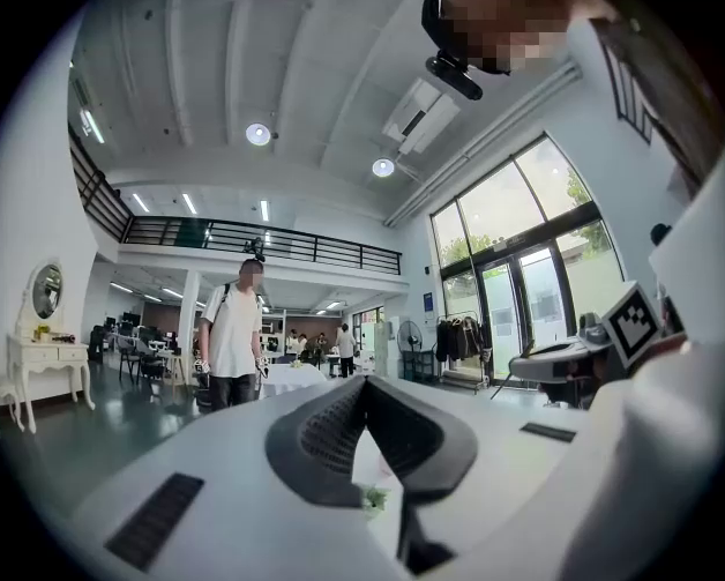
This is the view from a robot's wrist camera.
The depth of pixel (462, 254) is 3.8 m.
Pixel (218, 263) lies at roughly 3.1 m from the camera.
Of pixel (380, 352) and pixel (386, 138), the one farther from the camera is pixel (380, 352).
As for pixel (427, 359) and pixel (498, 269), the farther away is pixel (427, 359).
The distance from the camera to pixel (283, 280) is 3.7 m.
